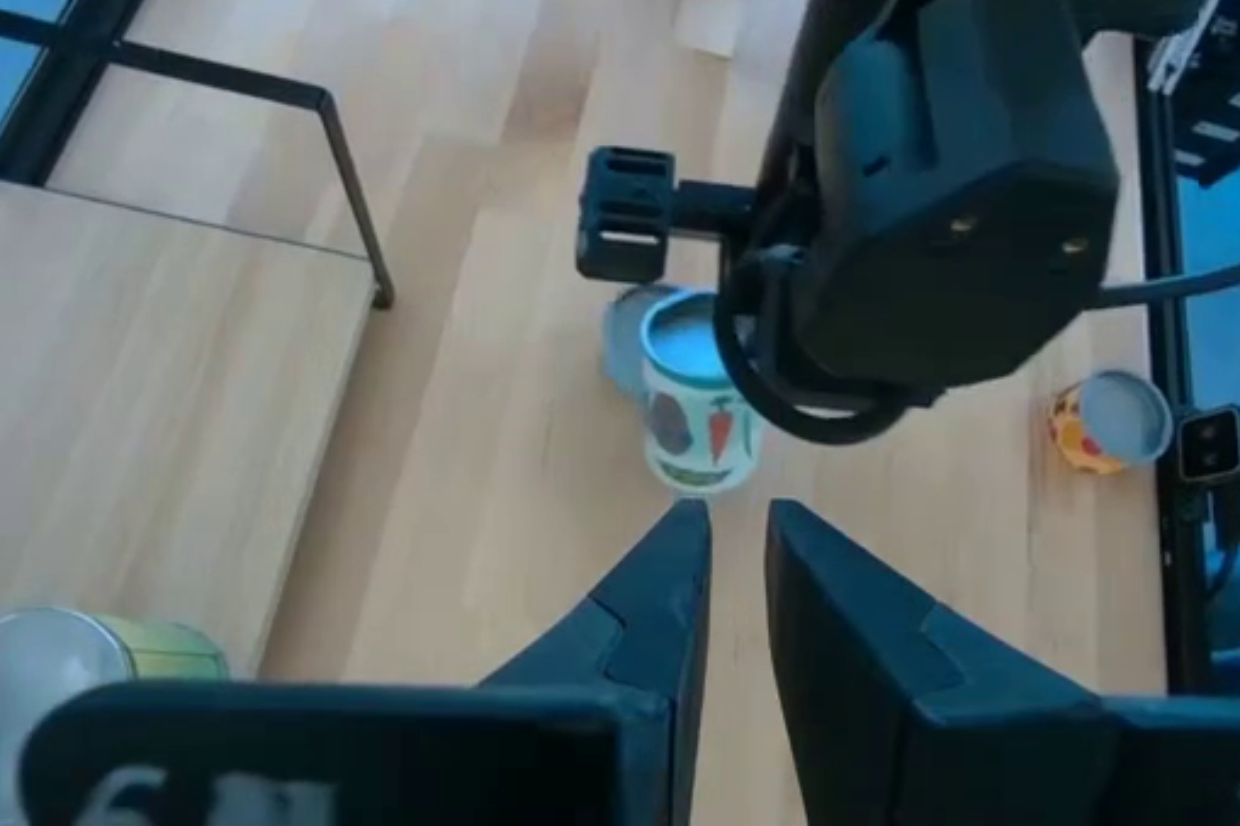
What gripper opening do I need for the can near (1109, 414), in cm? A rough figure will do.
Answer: 8 centimetres
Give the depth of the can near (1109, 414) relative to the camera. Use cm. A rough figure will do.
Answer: 50 centimetres
